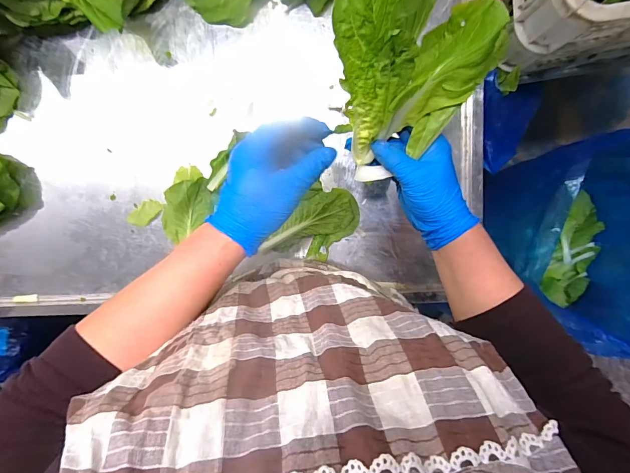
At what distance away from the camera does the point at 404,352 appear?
0.234 meters

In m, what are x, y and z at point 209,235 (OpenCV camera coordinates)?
(-0.093, -0.001, 0.325)

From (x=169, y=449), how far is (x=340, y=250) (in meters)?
0.438

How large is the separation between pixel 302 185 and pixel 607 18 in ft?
1.382

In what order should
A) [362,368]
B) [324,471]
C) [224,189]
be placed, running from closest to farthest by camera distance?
[324,471] → [362,368] → [224,189]

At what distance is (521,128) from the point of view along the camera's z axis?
662mm

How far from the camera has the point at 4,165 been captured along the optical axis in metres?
0.577

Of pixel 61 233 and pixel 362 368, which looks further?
pixel 61 233

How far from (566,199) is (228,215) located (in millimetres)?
474

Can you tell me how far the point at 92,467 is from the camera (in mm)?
172

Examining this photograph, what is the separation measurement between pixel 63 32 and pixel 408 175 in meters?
0.594

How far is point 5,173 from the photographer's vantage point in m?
0.582

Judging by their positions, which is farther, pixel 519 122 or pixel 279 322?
pixel 519 122

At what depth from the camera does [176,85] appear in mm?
582

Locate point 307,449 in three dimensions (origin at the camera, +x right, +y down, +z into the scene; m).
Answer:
(-0.003, 0.106, 0.183)

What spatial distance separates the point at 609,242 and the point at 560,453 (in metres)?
0.821

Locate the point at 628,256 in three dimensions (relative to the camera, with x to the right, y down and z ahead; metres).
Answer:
(0.645, 0.041, 0.753)

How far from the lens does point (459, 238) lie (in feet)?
1.262

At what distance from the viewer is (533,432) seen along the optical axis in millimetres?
192

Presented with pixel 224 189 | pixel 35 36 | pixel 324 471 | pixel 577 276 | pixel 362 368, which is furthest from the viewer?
pixel 577 276

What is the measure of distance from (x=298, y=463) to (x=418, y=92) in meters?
0.314

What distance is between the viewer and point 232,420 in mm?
197

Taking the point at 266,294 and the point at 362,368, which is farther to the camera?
the point at 266,294
